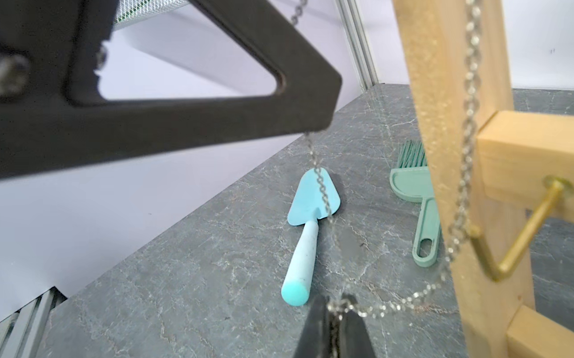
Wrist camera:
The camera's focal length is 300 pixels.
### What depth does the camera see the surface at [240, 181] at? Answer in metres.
0.58 metres

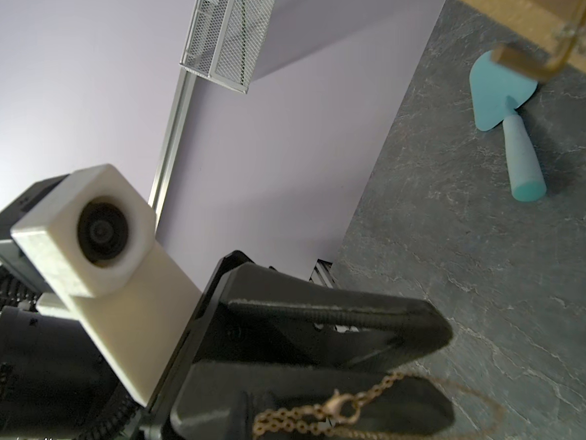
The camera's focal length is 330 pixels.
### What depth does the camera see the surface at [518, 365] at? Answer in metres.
0.33 metres

